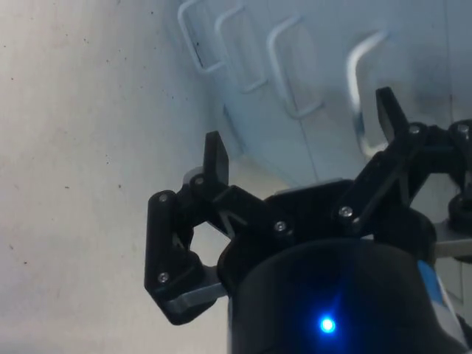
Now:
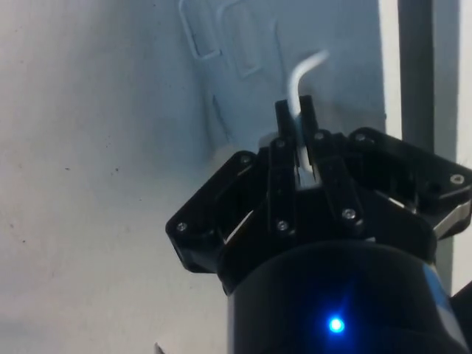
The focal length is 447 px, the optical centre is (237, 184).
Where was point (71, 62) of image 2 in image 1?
[66, 77]
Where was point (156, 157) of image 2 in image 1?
[161, 172]
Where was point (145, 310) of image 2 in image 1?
[156, 330]
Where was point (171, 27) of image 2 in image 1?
[171, 36]
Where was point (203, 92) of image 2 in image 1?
[209, 103]
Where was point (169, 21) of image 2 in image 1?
[170, 30]
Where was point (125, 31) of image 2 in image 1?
[121, 42]
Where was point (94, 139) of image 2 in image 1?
[94, 156]
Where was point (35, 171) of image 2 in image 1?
[32, 191]
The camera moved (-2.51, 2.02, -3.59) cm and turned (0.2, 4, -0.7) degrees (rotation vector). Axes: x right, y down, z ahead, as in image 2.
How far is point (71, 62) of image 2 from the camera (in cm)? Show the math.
Same point in image 1: (66, 77)
Lens distortion: small
Without the rotation = (66, 77) rotated by (-0.2, -4, 0.7) degrees = (31, 73)
Disparity in x = 31 − 71 = -40 px
Pixels from centre = 31 − 237 = -206 px
Depth = (focal length × move right − pixels from centre × move ahead) / disparity = (447 × (-2.51) − (-206) × (-3.59)) / (-40) = (-1121.97 − 739.54) / (-40) = -1861.51 / (-40) = 46.5 cm
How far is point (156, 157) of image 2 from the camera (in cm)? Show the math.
Same point in image 1: (161, 172)
Lens distortion: small
Without the rotation = (161, 172) rotated by (-0.2, -4, 0.7) degrees = (129, 172)
Disparity in x = 129 − 156 = -27 px
Pixels from centre = 129 − 237 = -108 px
Depth = (focal length × move right − pixels from centre × move ahead) / disparity = (447 × (-2.51) − (-108) × (-3.59)) / (-27) = (-1121.97 − 387.72) / (-27) = -1509.69 / (-27) = 55.9 cm
